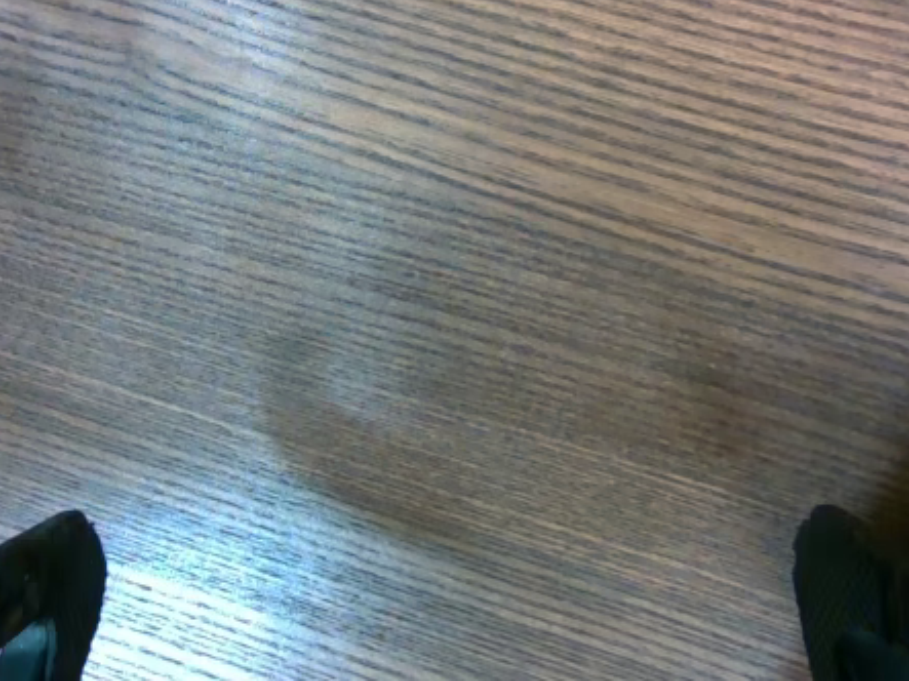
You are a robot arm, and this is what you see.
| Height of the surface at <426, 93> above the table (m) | 0.000 |
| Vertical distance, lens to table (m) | 0.119 |
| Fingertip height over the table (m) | 0.027 |
